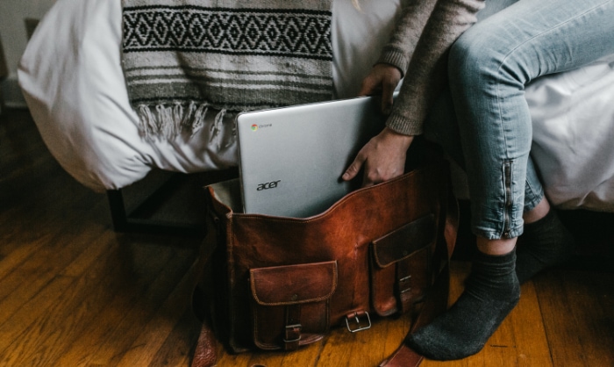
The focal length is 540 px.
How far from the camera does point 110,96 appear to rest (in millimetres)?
1062

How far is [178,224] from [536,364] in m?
0.84

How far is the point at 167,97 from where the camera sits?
109 centimetres

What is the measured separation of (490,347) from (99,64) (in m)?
0.91

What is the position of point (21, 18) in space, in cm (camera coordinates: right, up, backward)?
(-111, 64, -208)

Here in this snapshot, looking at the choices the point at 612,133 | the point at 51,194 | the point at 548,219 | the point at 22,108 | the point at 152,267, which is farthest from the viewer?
the point at 22,108

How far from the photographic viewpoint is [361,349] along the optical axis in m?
0.97

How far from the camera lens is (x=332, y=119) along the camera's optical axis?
0.92m

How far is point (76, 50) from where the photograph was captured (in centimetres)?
105

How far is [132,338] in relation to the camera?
1002mm

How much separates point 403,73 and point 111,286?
750mm

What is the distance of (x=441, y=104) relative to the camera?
0.93m

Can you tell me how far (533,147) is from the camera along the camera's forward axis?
946 mm

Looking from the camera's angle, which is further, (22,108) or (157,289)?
(22,108)

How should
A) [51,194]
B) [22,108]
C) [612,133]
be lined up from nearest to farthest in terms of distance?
1. [612,133]
2. [51,194]
3. [22,108]

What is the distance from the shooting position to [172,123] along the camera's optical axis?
110cm

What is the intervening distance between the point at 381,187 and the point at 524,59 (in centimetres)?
30

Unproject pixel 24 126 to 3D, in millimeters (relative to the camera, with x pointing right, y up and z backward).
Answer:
(-1057, 212, -2016)

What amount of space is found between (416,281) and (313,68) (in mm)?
456

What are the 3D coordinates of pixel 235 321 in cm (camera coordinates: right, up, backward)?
(-12, -24, -93)

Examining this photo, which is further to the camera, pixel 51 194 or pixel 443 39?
pixel 51 194

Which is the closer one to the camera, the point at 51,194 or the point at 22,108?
the point at 51,194

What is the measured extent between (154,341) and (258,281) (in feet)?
0.89
